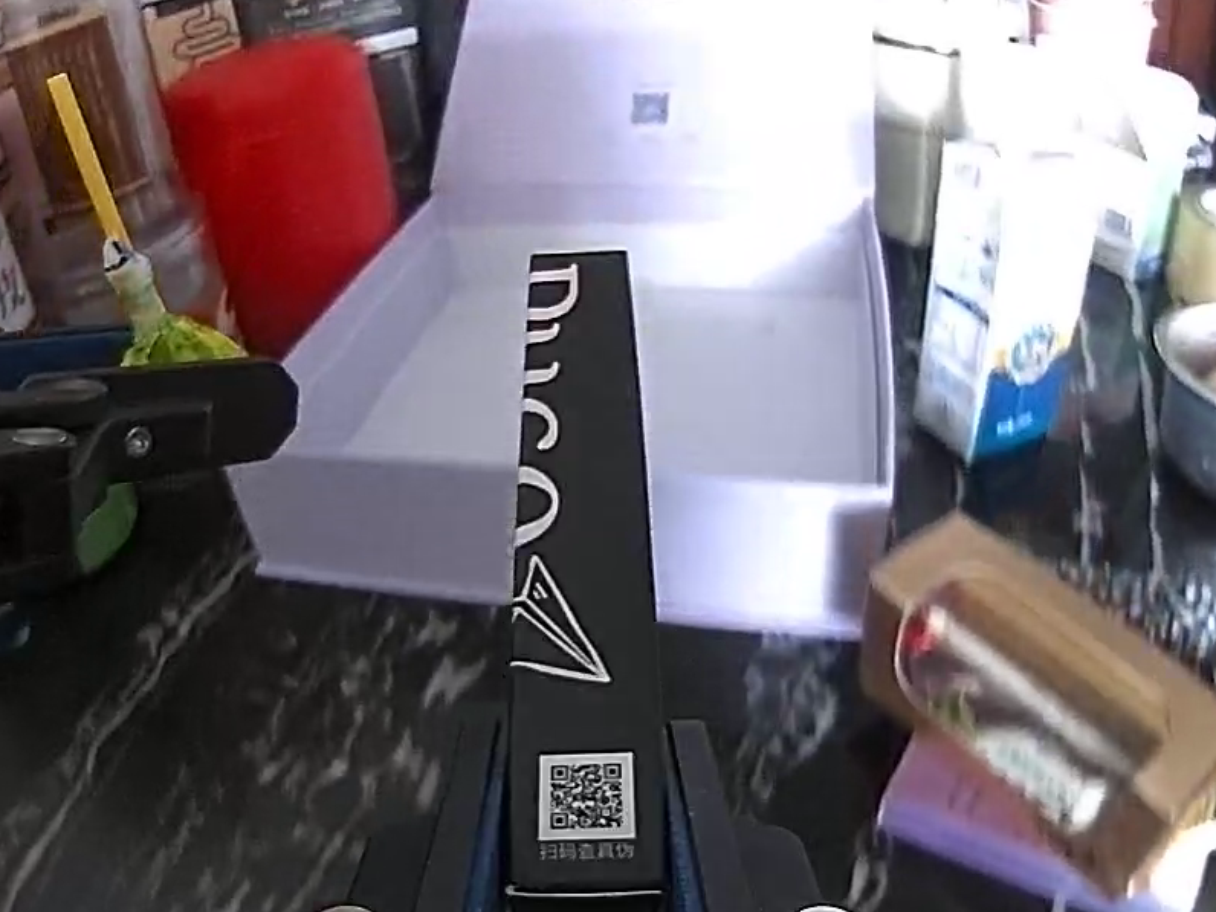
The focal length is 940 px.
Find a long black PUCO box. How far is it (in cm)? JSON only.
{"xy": [582, 497], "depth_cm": 13.2}
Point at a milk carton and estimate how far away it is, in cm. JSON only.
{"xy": [999, 327], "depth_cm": 31.3}
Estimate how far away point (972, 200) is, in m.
0.298
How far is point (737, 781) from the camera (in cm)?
25.6
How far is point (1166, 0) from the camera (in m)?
2.824
